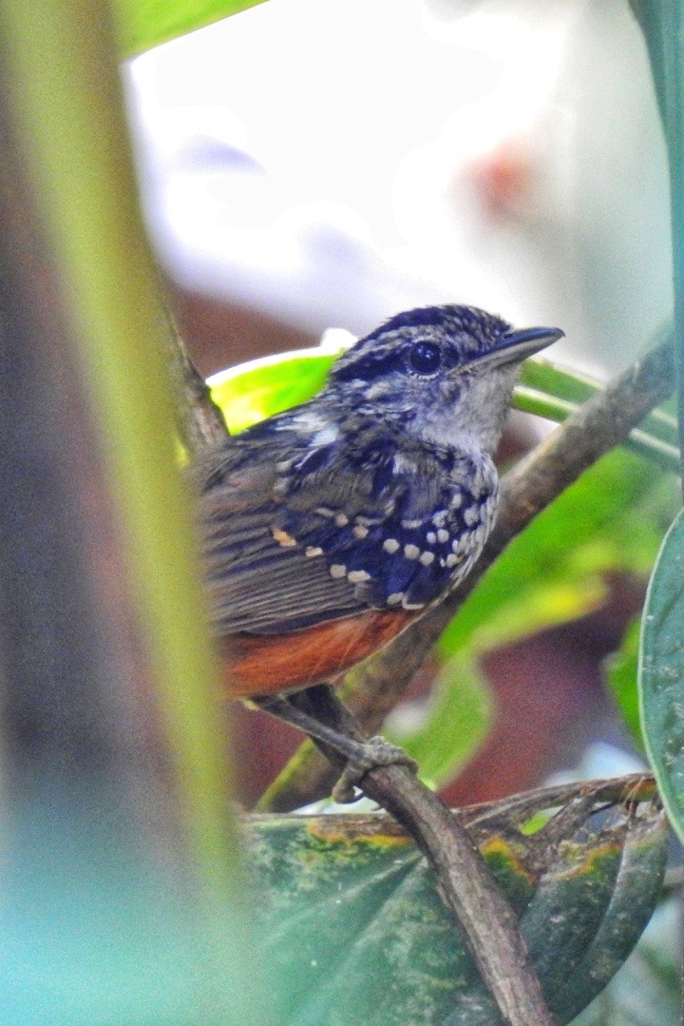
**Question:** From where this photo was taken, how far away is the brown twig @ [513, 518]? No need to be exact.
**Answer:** The brown twig @ [513, 518] has a depth from the camera of 32 cm.

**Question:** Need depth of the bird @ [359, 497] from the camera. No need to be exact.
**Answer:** The z-distance from the camera to the bird @ [359, 497] is 30 cm.

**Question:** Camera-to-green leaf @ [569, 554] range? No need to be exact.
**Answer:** The z-distance from the camera to the green leaf @ [569, 554] is 35 cm.

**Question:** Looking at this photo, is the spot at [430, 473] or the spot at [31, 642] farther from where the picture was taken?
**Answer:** Of the spot at [430, 473] and the spot at [31, 642], the camera is farther from the spot at [430, 473].

